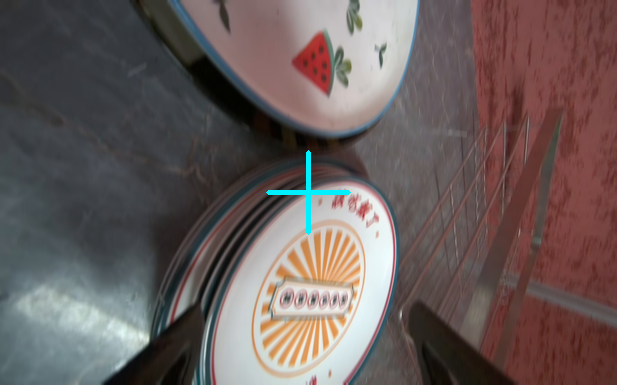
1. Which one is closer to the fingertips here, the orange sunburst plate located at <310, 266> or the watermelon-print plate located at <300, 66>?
the orange sunburst plate
